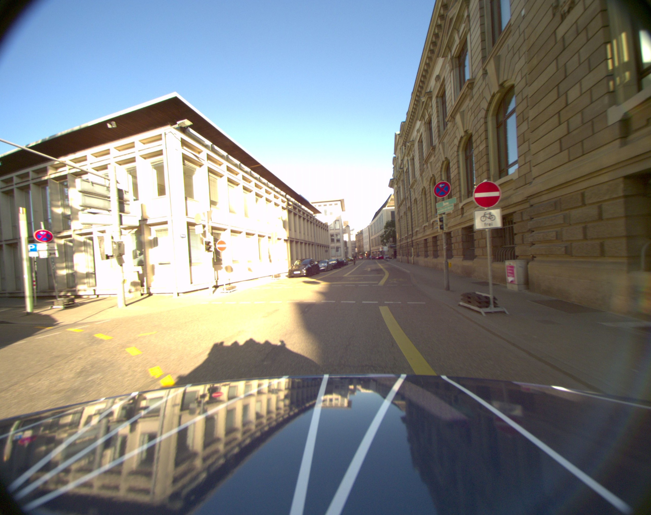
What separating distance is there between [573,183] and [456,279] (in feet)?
25.1

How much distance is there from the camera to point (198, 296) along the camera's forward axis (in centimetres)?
1207

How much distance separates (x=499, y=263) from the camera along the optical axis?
9401 mm

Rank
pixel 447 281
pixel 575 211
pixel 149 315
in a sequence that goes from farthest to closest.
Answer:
1. pixel 447 281
2. pixel 149 315
3. pixel 575 211

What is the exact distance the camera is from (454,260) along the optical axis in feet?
46.0

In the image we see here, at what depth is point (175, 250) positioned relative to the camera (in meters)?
11.7

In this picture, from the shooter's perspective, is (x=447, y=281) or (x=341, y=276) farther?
(x=341, y=276)

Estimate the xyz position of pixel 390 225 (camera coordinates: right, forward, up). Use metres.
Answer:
(19.06, 68.77, 10.32)

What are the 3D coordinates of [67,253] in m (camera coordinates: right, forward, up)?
(-16.99, 14.96, 0.44)

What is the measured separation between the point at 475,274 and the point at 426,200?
1300 centimetres

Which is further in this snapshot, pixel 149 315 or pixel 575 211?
pixel 149 315

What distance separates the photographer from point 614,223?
4551 mm

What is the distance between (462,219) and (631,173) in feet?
28.9

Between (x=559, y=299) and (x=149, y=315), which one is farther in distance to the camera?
(x=149, y=315)

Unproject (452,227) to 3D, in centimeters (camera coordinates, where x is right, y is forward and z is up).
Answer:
(769, 1396, 200)

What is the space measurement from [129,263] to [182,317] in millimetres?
8501

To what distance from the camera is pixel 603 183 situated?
4724mm

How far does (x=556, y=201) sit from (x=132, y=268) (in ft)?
61.2

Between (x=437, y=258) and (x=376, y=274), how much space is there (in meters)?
4.98

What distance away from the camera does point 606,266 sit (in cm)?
480

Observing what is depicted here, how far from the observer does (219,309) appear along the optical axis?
8.66 meters

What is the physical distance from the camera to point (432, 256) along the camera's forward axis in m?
19.5

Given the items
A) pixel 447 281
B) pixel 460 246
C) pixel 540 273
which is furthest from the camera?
pixel 460 246
